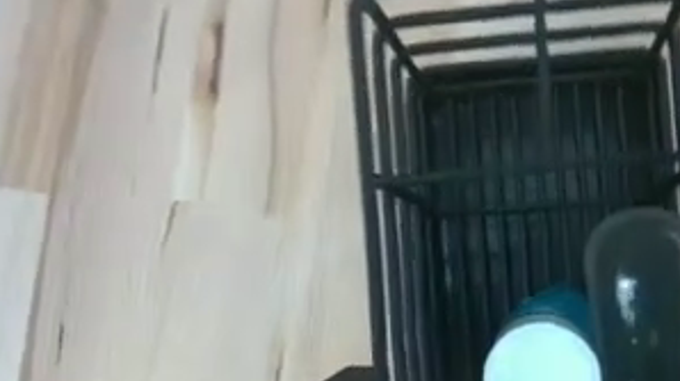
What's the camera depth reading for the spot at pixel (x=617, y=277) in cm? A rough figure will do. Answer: 14 centimeters
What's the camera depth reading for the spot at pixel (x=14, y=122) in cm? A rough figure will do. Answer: 29 centimeters
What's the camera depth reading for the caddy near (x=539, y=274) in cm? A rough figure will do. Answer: 23 centimeters
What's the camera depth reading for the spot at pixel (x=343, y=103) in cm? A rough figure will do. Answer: 26 centimeters
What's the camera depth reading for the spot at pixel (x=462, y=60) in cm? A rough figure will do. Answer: 25 centimeters
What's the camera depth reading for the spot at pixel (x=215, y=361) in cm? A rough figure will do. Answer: 26 centimeters
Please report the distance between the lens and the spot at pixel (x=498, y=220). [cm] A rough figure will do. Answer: 24 centimeters
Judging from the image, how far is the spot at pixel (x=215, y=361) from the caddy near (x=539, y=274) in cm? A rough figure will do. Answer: 11 centimeters
